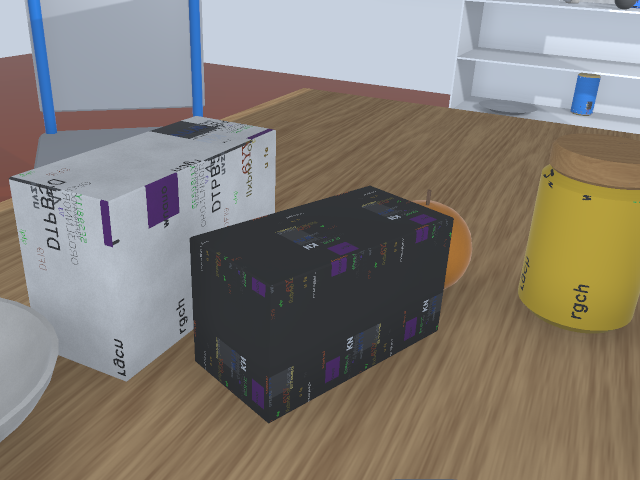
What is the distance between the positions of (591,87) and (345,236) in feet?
6.10

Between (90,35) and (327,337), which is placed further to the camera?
(90,35)

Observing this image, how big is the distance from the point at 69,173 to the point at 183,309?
97 millimetres

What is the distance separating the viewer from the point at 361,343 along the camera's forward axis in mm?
333

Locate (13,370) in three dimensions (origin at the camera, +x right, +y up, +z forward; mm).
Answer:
(-152, -65, 314)

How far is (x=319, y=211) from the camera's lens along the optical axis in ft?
1.15

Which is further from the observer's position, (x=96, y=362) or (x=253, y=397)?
(x=96, y=362)

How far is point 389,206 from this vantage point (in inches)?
14.30

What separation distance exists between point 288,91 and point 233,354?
430.5 cm

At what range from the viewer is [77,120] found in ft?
11.51

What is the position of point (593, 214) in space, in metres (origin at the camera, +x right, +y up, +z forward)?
(0.154, 0.014, 0.355)

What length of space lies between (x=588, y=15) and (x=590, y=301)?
72.43 inches

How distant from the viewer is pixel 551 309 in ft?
1.27

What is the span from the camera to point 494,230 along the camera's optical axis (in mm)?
531

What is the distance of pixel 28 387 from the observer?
0.979 ft

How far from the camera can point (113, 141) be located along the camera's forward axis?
159.8 centimetres

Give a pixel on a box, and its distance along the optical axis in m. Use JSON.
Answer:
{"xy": [135, 233], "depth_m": 0.307}

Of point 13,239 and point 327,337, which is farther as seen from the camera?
point 13,239
